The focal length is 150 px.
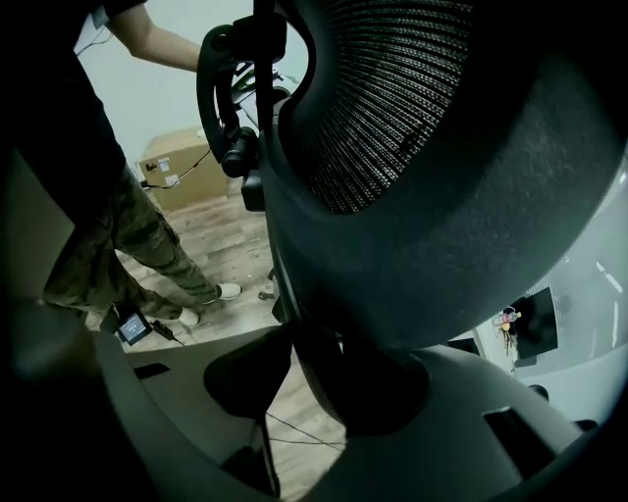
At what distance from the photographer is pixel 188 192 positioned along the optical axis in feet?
3.44

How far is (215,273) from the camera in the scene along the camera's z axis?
3.154 feet

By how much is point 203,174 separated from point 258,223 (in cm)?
65.8

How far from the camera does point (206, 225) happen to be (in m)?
1.11

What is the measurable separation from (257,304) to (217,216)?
0.87m

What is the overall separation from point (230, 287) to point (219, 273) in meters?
0.16

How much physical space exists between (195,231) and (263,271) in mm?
690

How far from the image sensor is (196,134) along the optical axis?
0.83 m

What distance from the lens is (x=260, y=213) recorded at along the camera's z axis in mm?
1335

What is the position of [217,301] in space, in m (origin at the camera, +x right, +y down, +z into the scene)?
(-0.667, 0.348, 0.878)

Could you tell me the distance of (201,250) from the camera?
39.39 inches

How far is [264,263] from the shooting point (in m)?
1.12

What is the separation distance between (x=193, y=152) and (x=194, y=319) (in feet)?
3.95

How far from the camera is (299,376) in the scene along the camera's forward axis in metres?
0.80

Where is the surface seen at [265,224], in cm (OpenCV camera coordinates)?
(-45.0, -24.3, 129.7)

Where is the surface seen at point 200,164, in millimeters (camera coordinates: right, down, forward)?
(-929, -705, 926)

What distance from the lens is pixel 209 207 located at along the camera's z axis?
119.5 cm

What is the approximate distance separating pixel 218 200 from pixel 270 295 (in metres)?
1.06
